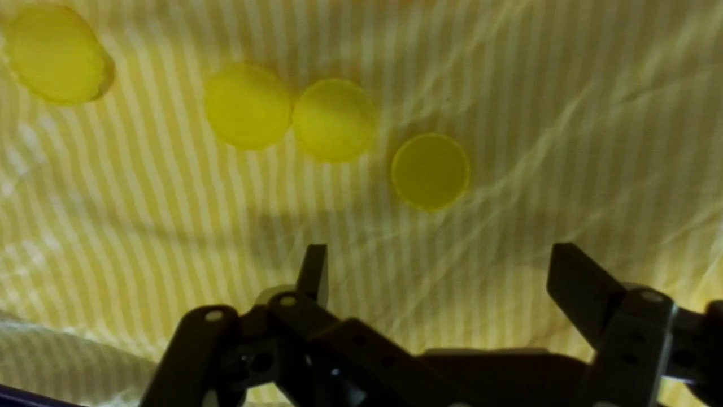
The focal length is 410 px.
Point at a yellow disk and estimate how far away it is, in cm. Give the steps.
Location: (430, 163)
Edge pixels: (406, 201), (454, 141)
Span in the image = √((454 - 406)² + (201 - 141)²) = 77 px
Actual span ≈ 3.1 cm
Depth = focal length · actual span / span in the image = 410 · 3.1 / 77 = 16.5 cm
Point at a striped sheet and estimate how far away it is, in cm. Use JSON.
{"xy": [161, 222], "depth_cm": 17.5}
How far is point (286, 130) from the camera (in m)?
0.16
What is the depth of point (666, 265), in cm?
15.5
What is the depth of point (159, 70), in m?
0.15
